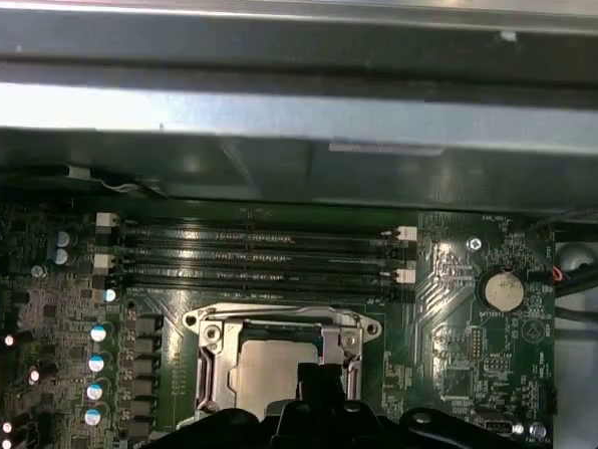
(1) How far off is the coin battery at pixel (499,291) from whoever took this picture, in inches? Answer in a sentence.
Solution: The camera is separated from the coin battery at pixel (499,291) by 8.0 inches.
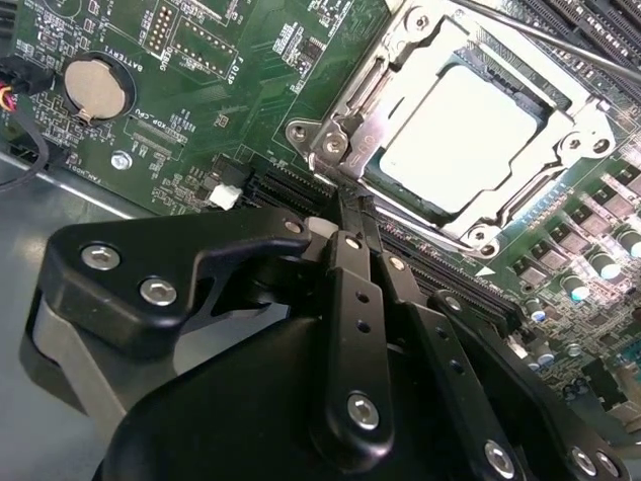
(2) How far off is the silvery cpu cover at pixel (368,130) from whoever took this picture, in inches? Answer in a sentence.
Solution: The camera is separated from the silvery cpu cover at pixel (368,130) by 5.4 inches.
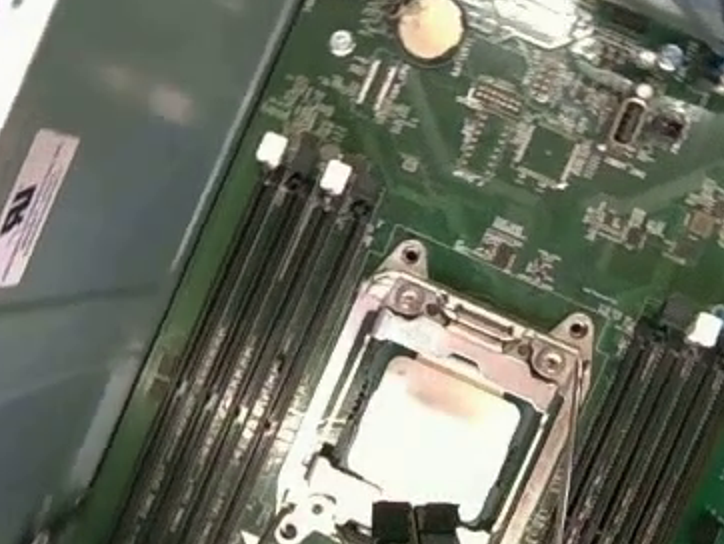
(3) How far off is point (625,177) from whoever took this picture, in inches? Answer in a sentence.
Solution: The camera is separated from point (625,177) by 9.5 inches.
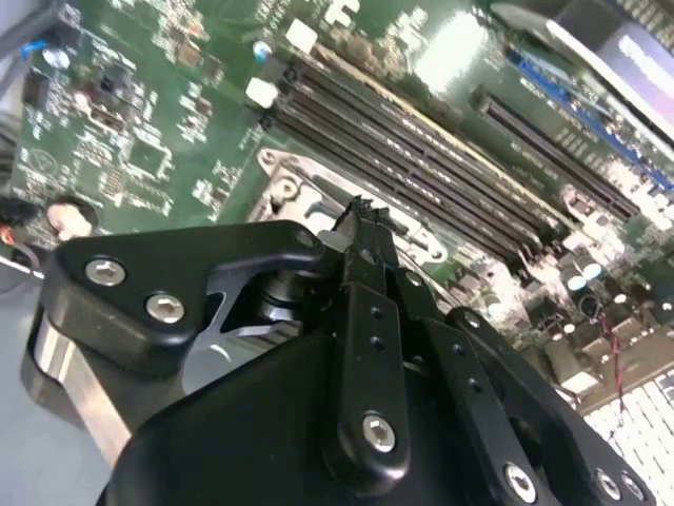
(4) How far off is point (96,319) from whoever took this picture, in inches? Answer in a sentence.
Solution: The camera is separated from point (96,319) by 2.6 inches.
